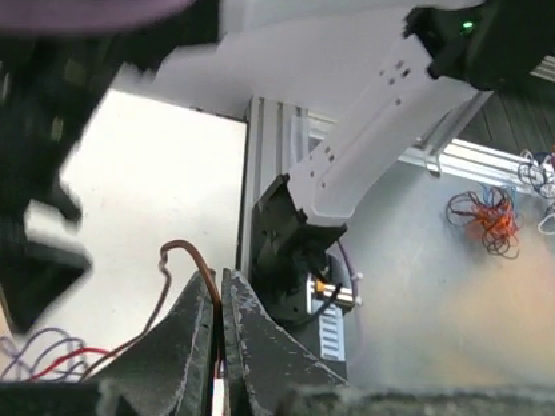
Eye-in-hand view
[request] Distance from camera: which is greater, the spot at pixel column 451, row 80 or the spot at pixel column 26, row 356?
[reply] the spot at pixel column 26, row 356
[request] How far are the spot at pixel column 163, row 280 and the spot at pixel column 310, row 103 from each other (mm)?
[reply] 395 millimetres
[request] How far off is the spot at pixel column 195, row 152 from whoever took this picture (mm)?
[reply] 774 millimetres
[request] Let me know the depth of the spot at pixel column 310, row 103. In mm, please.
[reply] 898 millimetres
